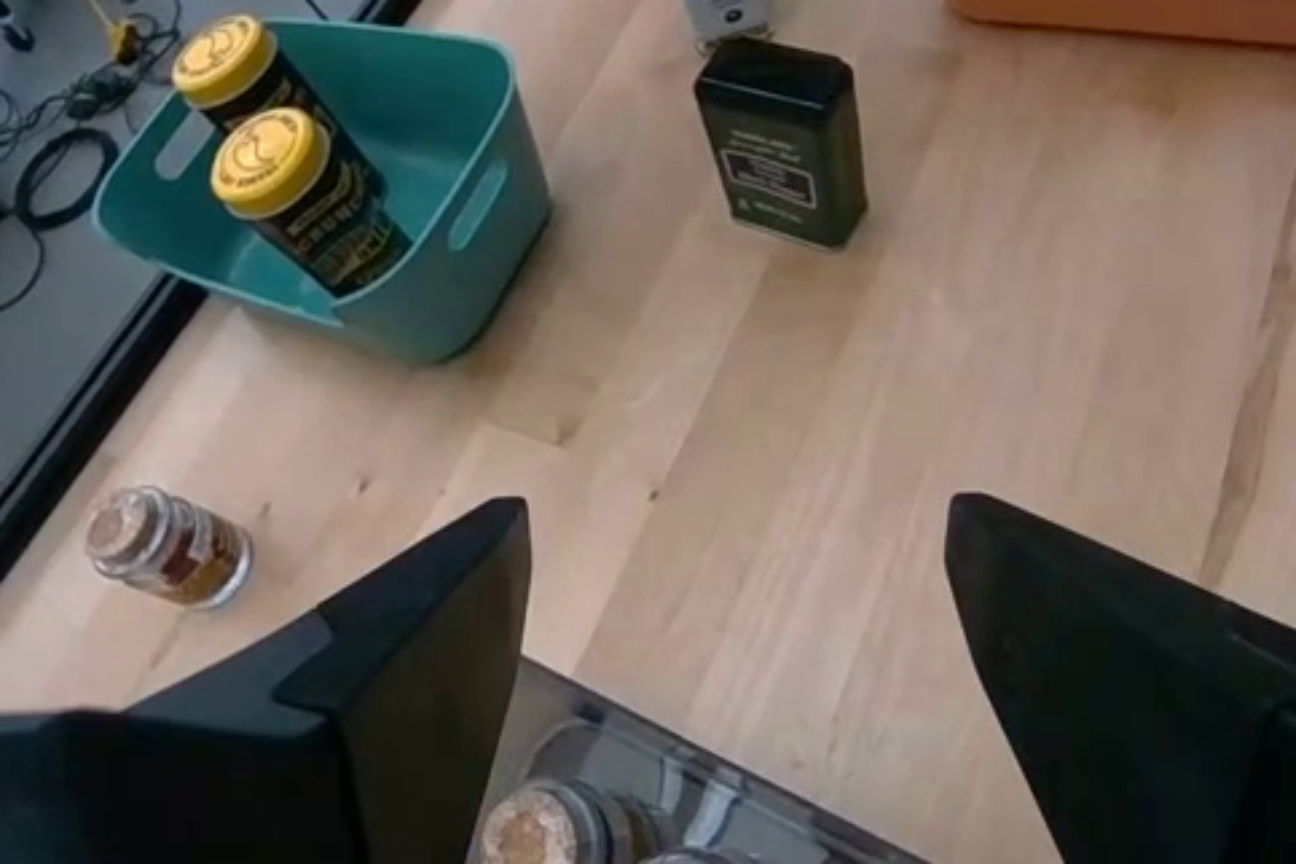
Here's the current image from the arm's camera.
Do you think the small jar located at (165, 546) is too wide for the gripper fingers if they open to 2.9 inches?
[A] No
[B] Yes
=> [A]
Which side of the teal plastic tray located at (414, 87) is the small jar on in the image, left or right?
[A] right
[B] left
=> [B]
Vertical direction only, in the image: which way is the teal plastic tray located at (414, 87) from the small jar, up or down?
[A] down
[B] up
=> [B]
